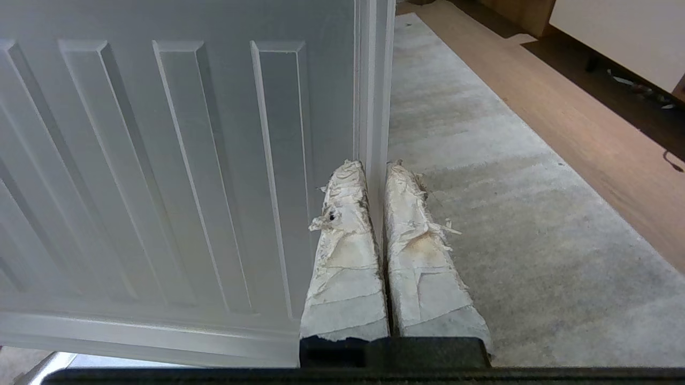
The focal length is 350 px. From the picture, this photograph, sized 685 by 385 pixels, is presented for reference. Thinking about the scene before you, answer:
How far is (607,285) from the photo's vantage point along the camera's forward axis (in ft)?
2.495

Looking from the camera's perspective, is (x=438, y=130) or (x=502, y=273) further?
(x=438, y=130)

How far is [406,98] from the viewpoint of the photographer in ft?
4.309

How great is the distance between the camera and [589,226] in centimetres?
86.8

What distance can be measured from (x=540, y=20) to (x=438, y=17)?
0.494m

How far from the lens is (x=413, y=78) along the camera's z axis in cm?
140.0

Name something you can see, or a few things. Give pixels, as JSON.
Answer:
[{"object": "flat ribbed whitish lid", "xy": [160, 160]}]

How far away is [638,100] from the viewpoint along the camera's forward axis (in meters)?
1.206

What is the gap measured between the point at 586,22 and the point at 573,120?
407 millimetres

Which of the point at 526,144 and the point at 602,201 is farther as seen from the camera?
the point at 526,144

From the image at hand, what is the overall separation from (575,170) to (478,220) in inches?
14.34

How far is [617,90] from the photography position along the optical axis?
4.128 ft

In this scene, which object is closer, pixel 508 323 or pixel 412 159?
pixel 508 323

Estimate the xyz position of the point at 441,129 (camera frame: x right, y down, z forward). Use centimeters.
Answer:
(32.7, -21.7, 116.7)

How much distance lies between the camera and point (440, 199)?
0.959m

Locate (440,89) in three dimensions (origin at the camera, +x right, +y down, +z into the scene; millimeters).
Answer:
(371, -406, 1338)

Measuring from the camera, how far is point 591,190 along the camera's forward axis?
949mm

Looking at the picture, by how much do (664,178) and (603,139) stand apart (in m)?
0.197
